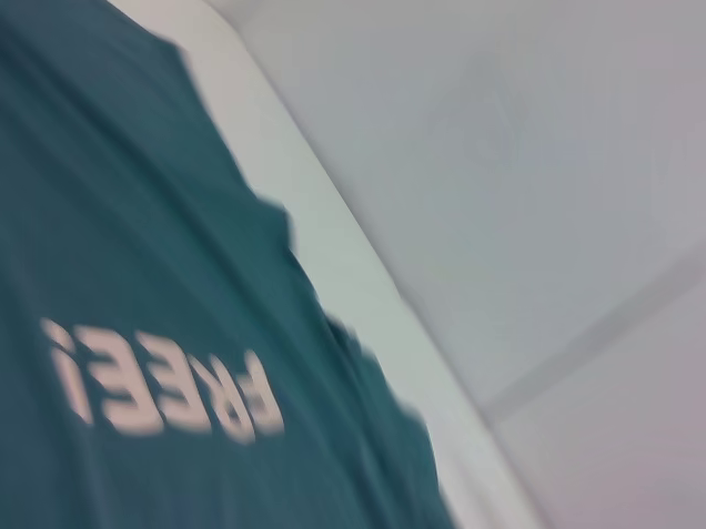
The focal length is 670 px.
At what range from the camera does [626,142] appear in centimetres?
84.6

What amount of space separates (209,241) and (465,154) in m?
0.534

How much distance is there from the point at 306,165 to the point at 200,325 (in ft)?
1.849

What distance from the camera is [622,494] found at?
2.589 feet

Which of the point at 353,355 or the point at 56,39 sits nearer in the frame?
the point at 56,39

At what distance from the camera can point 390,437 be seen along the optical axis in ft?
1.812

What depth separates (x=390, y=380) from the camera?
26.36 inches

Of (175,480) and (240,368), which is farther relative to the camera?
(240,368)

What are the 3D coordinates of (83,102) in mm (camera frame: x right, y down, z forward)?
(-187, -113, 474)

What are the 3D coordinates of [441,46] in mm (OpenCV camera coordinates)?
(126, -313, 976)

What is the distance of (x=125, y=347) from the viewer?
13.85 inches

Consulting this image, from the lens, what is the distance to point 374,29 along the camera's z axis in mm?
1030

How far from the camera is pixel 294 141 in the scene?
3.266 feet

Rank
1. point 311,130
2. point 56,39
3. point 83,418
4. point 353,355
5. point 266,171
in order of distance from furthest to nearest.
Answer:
point 311,130, point 266,171, point 353,355, point 56,39, point 83,418

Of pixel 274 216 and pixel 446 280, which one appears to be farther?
pixel 446 280

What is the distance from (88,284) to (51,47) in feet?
0.776

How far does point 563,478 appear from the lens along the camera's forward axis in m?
0.821

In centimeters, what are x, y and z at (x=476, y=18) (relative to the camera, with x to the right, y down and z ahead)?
(17.2, -34.4, 95.5)

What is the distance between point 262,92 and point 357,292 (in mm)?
411

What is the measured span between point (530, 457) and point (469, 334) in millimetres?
171

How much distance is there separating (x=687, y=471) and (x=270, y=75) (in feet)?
2.683

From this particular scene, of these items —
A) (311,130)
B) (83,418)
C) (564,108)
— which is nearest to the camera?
(83,418)

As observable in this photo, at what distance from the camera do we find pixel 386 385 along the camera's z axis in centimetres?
64.1
